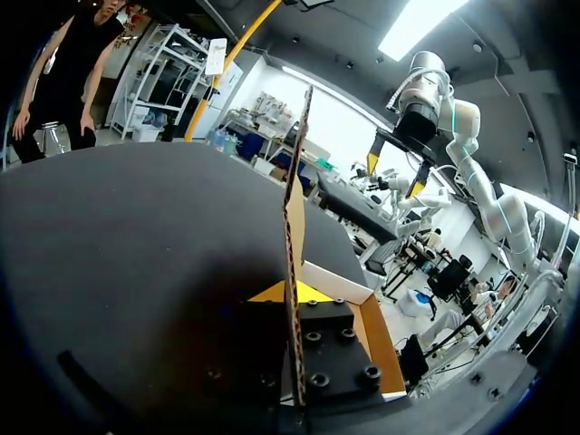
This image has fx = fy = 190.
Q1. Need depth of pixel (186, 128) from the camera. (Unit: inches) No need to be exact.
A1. approximately 127 in

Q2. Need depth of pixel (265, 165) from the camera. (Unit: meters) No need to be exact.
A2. approximately 4.02 m

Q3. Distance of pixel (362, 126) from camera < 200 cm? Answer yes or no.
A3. no

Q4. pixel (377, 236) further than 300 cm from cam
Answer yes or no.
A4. no

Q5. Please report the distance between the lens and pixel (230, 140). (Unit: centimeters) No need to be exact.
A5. approximately 349 cm

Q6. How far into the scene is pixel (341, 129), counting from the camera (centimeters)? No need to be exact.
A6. approximately 443 cm

